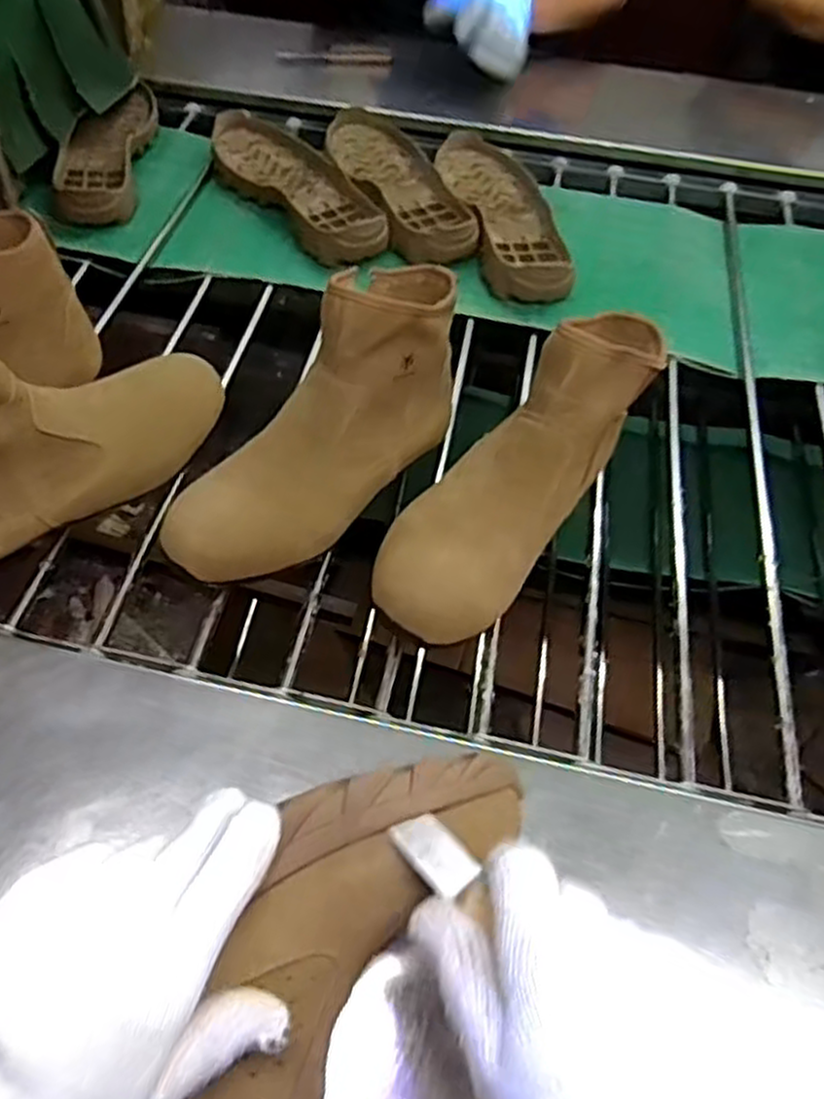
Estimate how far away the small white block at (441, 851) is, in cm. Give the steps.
Edges: (402, 822), (463, 891)
Physical size: about 4.2 cm
Size in pixels = sqrt((463 - 402)^2 + (891 - 822)^2) = 92 px
Focal length: about 770 px
Depth = focal length * physical size / size in pixels = 770 * 4.2 / 92 = 35.2 cm
